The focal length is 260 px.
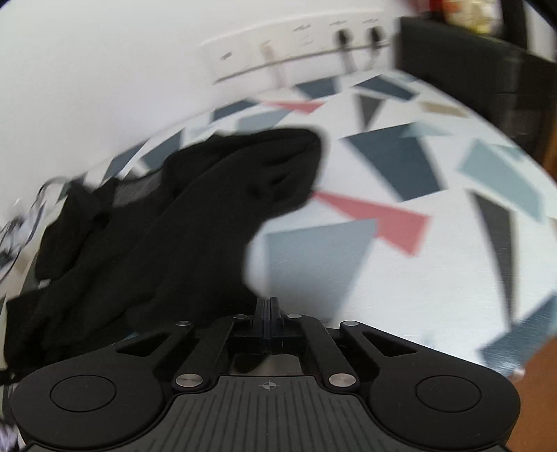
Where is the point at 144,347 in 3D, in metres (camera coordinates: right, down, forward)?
(-0.039, 0.035, 0.073)

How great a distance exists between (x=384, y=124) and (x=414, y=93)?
15.9 cm

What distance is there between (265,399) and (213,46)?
573mm

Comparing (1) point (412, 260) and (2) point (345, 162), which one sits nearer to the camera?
(1) point (412, 260)

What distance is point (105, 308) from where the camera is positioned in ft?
0.660

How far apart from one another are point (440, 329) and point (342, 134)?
0.274 metres

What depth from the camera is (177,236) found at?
0.777 feet

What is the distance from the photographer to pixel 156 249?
0.768 feet

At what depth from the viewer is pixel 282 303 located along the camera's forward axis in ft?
0.648

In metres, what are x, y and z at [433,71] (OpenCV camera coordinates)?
(0.337, -0.340, 0.353)

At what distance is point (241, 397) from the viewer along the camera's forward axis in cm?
5.0

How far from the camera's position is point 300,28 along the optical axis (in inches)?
15.85

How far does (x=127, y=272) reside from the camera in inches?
8.46

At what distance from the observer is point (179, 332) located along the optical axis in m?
0.082

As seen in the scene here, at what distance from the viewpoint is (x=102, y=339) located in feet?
0.630

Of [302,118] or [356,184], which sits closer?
[356,184]

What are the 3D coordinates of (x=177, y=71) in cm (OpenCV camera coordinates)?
(-18.4, -35.7, 43.7)

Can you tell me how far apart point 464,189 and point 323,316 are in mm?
204

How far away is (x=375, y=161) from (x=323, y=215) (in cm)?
10.4

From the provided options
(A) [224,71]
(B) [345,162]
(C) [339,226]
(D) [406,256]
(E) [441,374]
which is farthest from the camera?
(A) [224,71]

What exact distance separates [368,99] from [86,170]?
67.5cm

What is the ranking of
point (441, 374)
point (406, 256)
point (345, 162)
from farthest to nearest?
point (345, 162), point (406, 256), point (441, 374)
